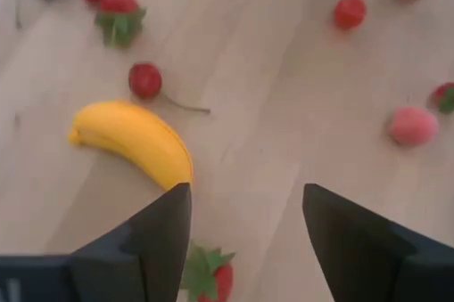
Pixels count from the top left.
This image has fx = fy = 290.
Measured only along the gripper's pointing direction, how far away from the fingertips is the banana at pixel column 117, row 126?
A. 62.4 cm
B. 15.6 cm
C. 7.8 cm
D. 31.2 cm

C

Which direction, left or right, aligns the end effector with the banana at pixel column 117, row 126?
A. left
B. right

A

